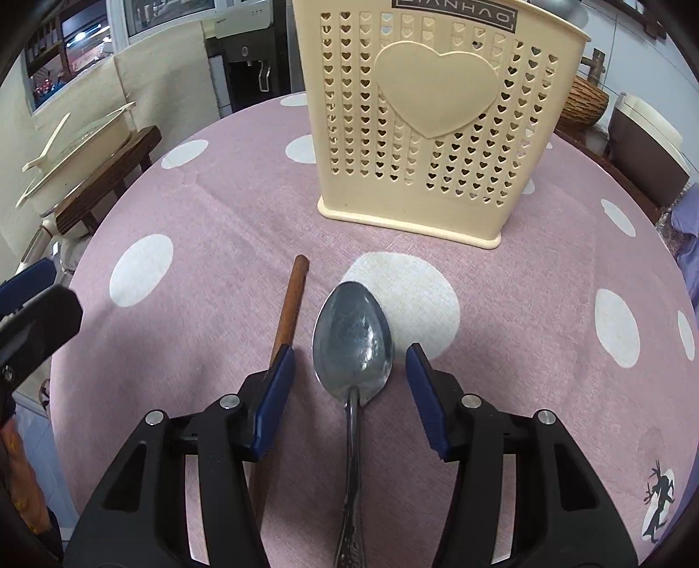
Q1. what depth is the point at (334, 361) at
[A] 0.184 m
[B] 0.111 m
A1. B

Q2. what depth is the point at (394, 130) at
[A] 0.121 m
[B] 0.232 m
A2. A

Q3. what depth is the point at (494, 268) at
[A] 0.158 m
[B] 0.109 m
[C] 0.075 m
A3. A

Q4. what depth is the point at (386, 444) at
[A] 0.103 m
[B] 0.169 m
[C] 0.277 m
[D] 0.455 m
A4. A

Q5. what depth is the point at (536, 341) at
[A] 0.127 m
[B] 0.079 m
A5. A

